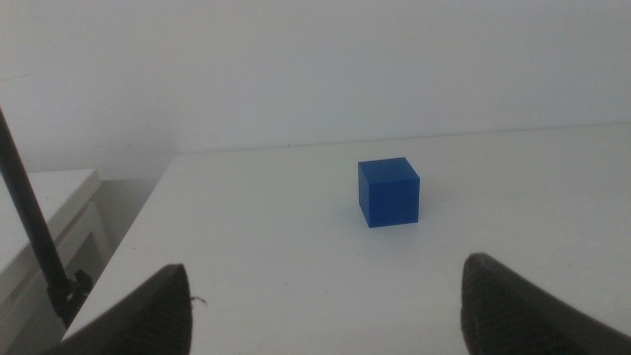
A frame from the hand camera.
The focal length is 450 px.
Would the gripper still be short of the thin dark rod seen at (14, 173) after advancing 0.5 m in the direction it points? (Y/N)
N

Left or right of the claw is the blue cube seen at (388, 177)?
With the gripper as reference, the blue cube seen at (388, 177) sits to the right.

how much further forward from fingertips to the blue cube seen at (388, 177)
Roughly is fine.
In the gripper's forward direction, the gap from the tips to the blue cube seen at (388, 177) measures 30 cm.

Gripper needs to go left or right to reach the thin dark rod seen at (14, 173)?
Relative to the end effector, the thin dark rod seen at (14, 173) falls on the left.

